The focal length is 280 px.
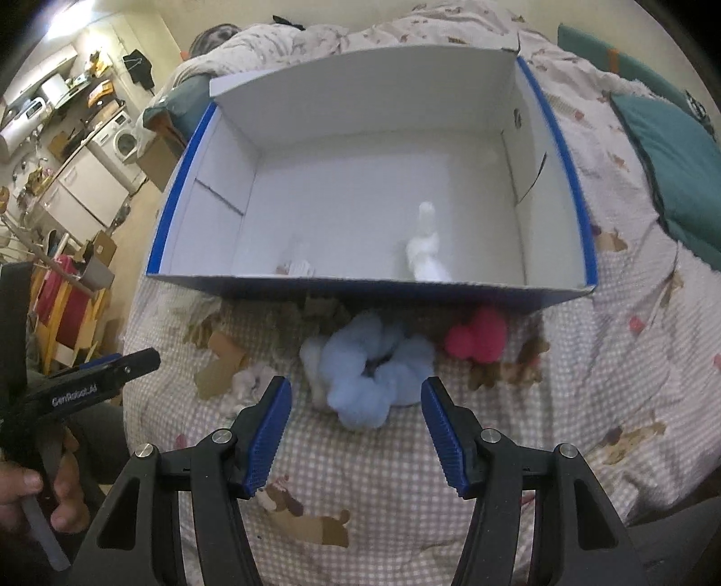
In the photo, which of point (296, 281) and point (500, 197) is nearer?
point (296, 281)

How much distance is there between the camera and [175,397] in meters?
0.24

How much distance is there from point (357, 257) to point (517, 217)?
0.17 m

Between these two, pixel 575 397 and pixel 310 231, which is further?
pixel 310 231

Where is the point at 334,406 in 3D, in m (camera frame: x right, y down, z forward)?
(-0.015, 0.060, 0.171)

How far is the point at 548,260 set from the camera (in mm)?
172

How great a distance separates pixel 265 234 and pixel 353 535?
318 mm

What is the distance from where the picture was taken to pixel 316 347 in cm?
21.3

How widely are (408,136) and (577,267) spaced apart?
0.820 ft

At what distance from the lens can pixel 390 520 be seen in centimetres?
15.6

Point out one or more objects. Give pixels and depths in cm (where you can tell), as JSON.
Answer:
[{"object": "blue box", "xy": [370, 289]}, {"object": "checked bedspread", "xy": [388, 473], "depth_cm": 17.0}, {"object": "small whitish tuft", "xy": [253, 381], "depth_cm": 22.4}]

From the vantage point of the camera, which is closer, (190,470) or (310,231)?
(190,470)

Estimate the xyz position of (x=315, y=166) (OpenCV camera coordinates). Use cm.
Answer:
(-5.3, -18.2, 30.7)

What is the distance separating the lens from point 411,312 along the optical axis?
0.788 ft

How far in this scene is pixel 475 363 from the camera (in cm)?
21.0

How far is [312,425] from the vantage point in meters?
0.21

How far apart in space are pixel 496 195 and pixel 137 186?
10.195 feet

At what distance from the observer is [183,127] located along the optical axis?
408 mm
